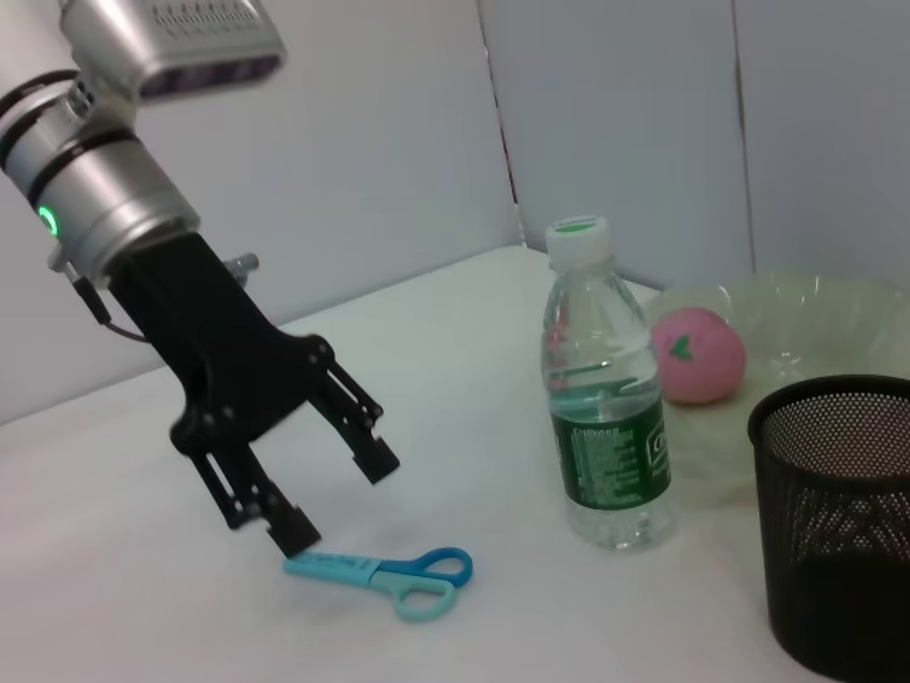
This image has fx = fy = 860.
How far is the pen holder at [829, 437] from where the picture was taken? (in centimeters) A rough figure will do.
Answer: 39 cm
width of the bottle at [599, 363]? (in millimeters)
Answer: 56 mm
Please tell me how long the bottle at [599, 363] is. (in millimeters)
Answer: 181 mm
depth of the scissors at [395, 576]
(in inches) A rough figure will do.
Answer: 19 in
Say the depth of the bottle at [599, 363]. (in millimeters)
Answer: 428 mm
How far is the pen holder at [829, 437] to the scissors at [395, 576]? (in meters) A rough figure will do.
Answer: 0.23 m
